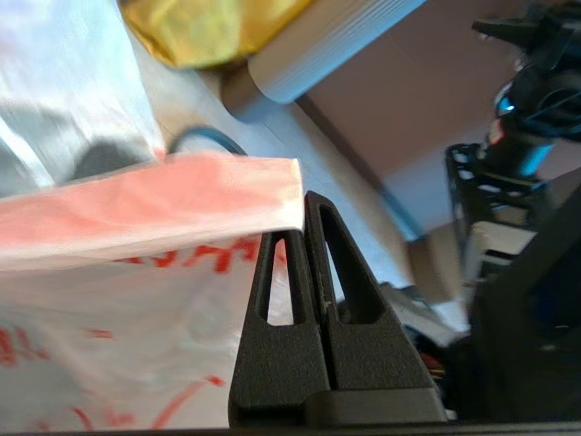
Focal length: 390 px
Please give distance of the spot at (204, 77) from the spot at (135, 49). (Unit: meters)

That's roughly 0.167 m.

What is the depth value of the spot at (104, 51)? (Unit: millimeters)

About 557 mm from the camera.

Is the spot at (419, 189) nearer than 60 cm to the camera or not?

No.

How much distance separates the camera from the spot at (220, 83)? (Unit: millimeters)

Roughly 895 mm from the viewpoint.

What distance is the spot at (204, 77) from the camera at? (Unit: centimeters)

86.3 cm, roughly.

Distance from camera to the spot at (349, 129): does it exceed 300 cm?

No.

